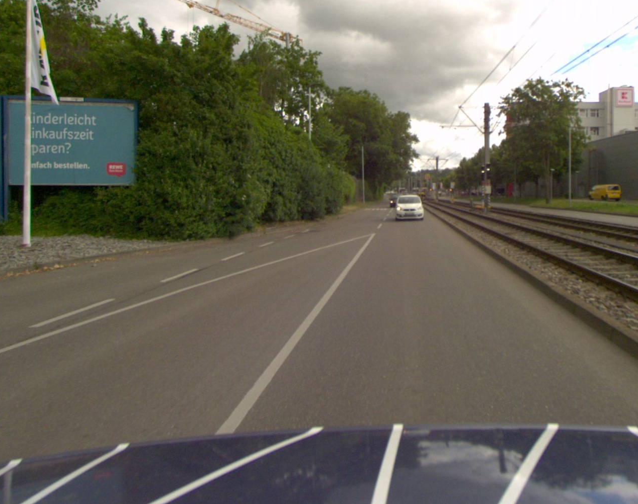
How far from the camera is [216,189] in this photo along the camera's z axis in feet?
53.1

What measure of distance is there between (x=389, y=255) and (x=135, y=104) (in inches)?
384

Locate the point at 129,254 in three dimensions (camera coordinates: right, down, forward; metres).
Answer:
(-4.88, -0.02, 13.42)

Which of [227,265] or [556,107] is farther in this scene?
[556,107]

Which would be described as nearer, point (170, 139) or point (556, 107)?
point (170, 139)

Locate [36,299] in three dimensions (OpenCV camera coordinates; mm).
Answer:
(-4593, 722, 8796)

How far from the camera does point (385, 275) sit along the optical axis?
31.0 ft

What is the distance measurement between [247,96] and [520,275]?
17363mm

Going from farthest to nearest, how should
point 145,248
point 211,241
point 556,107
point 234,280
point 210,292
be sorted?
point 556,107 > point 211,241 > point 145,248 > point 234,280 > point 210,292

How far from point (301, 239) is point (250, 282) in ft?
28.7

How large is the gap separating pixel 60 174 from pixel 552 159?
163 ft

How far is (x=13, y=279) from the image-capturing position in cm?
1046

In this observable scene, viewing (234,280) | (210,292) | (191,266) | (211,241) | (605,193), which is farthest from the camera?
(605,193)

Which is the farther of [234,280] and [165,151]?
[165,151]

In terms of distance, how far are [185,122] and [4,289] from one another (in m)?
7.79

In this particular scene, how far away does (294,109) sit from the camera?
33387 millimetres

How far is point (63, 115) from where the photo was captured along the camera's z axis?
1568 cm

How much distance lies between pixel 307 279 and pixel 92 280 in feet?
14.4

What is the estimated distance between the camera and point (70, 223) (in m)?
16.3

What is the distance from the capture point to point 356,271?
401 inches

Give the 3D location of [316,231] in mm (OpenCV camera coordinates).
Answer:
(56, -1049, 22421)

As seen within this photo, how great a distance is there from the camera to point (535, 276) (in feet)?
24.9

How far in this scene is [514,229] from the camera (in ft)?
55.7
